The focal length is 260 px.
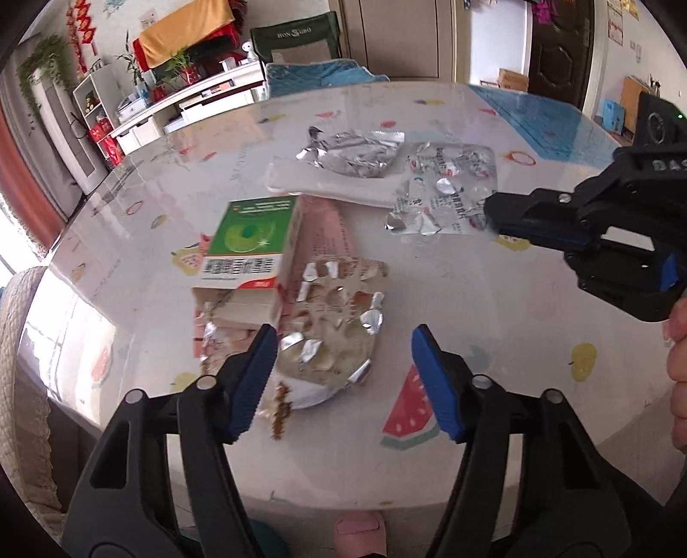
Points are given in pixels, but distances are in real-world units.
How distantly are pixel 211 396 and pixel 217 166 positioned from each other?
1.209 ft

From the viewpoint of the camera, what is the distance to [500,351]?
145 mm

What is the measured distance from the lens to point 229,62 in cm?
130.1

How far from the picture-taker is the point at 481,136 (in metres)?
0.307

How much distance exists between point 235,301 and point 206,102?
1.987 meters

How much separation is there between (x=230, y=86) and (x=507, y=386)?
202.4cm

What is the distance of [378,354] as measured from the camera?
15.8 cm

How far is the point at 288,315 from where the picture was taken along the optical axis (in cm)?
15.8

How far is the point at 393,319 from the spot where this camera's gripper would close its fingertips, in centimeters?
5.1

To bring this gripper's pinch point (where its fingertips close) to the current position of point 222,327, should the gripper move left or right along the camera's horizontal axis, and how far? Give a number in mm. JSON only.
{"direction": "left", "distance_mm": 79}

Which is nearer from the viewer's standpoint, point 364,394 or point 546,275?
point 364,394

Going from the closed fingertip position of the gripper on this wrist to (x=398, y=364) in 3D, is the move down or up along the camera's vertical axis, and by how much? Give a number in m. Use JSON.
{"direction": "down", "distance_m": 0.024}

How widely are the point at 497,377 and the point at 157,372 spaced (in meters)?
0.249

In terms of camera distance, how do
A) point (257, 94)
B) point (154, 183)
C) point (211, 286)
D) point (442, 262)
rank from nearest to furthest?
point (211, 286) < point (442, 262) < point (154, 183) < point (257, 94)

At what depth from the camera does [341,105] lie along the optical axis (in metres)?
0.419

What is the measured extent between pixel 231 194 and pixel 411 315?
0.803 feet

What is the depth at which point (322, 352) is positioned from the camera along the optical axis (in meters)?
0.143

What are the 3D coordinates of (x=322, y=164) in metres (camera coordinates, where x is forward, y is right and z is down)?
(0.242, -0.021, -0.099)

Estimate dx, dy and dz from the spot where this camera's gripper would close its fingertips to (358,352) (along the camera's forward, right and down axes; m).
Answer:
(0.012, 0.008, 0.012)

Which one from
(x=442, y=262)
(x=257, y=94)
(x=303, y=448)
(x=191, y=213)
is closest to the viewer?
(x=303, y=448)

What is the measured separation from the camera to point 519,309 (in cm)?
15.8

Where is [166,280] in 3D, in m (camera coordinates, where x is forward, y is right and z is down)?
(0.221, -0.177, 0.013)

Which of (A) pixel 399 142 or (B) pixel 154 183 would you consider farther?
(B) pixel 154 183

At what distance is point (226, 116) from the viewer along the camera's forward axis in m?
0.504

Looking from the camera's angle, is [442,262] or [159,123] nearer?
[442,262]

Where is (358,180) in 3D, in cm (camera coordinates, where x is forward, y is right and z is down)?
(23.6, 1.3, -8.0)

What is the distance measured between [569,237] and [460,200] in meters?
0.053
